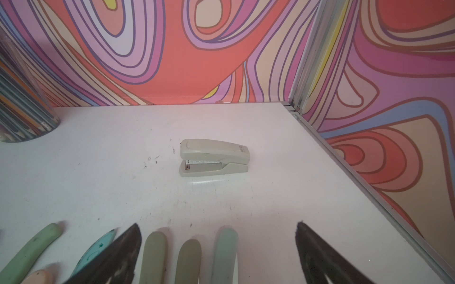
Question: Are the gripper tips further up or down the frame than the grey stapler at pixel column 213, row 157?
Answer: down

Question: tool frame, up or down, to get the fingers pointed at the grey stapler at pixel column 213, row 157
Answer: down

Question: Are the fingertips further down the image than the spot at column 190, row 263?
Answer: no

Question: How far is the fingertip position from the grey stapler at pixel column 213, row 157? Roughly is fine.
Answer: approximately 0.15 m

